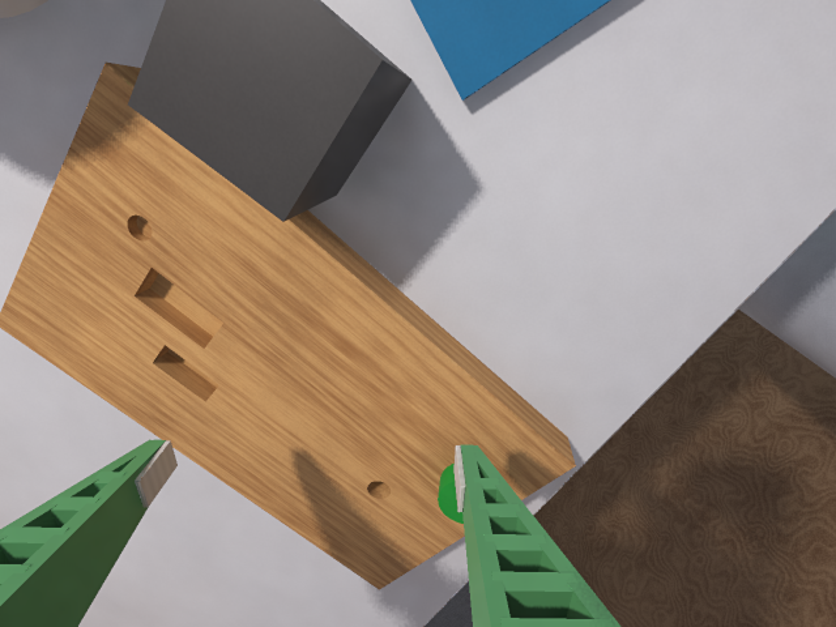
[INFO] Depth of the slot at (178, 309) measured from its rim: 8 millimeters
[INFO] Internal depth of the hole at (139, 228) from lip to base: 4 millimeters
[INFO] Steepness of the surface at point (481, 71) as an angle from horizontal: 0°
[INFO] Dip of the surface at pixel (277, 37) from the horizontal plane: 0°
